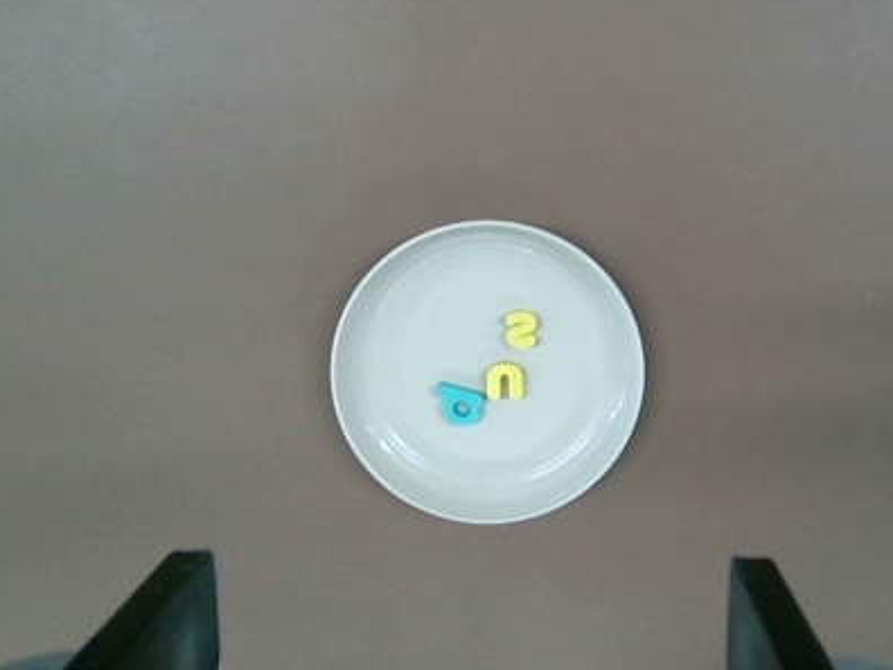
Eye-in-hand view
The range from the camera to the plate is five hundred sixty-nine millimetres.
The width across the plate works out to two hundred millimetres.
